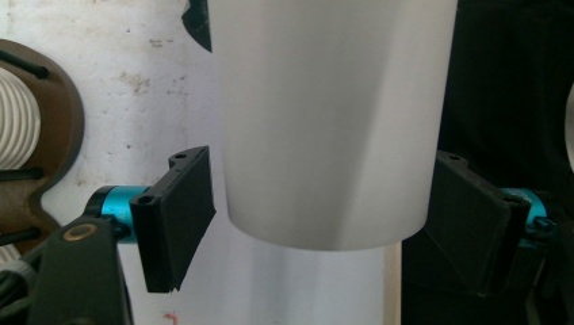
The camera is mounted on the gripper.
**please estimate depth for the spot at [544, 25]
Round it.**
Roughly 31 centimeters from the viewpoint.

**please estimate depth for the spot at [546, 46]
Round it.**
Roughly 31 centimeters from the viewpoint.

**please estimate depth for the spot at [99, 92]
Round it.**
Roughly 20 centimeters from the viewpoint.

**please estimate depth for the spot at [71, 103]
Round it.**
Roughly 19 centimeters from the viewpoint.

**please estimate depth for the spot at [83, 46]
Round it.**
Roughly 20 centimeters from the viewpoint.

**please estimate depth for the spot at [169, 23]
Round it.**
Roughly 20 centimeters from the viewpoint.

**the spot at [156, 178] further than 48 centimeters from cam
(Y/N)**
N

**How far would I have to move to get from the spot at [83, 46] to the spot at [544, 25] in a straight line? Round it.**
43 centimeters or so.

